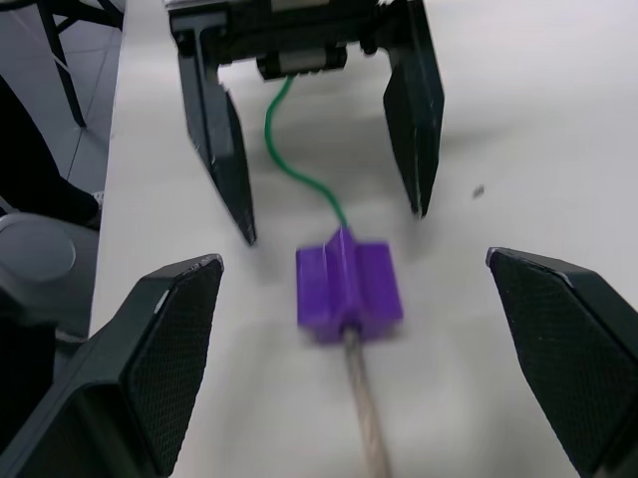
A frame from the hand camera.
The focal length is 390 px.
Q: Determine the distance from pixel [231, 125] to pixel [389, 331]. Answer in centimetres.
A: 9.2 cm.
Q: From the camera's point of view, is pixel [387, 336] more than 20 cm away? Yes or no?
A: No.
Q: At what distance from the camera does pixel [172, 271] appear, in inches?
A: 3.2 in.
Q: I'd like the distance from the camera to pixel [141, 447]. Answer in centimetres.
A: 6.2 cm.
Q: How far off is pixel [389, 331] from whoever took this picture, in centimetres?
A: 14.5 cm.
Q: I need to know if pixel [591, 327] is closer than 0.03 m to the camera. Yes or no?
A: No.
